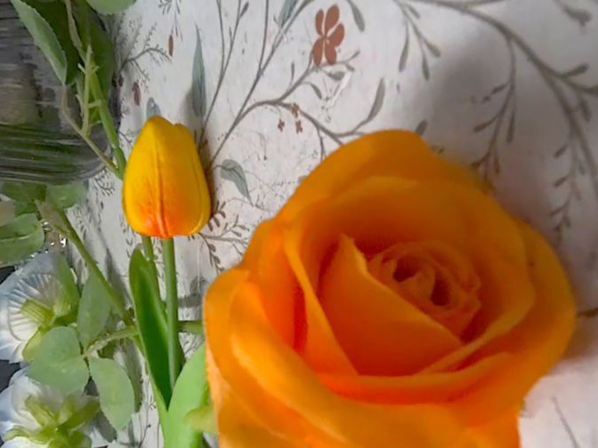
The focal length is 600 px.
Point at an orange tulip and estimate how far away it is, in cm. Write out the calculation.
Location: (166, 197)
Opposite edges: (124, 177), (205, 177)
Span in pixels = 205 − 124 = 81 px
True span ≈ 3.2 cm
Depth = focal length × true span ÷ span in pixels = 600 × 3.2 ÷ 81 = 23.7 cm
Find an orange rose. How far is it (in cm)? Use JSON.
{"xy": [391, 308], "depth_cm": 10.4}
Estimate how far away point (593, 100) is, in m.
0.111
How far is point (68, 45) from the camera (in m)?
0.298
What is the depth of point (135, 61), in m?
0.305
